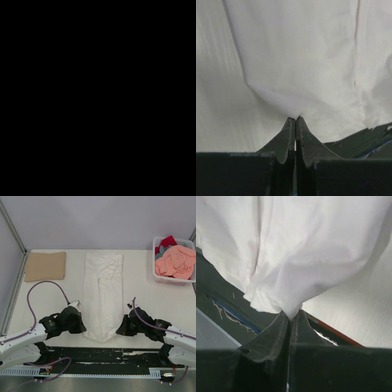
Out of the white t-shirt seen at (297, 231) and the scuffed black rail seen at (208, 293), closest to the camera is the white t-shirt.
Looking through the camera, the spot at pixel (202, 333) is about 43.2 cm away.
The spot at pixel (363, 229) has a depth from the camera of 12.8 cm.
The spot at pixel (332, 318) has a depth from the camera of 18.9 cm.
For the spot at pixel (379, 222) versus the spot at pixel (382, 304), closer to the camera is the spot at pixel (379, 222).
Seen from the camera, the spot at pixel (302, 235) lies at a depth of 16.4 cm.
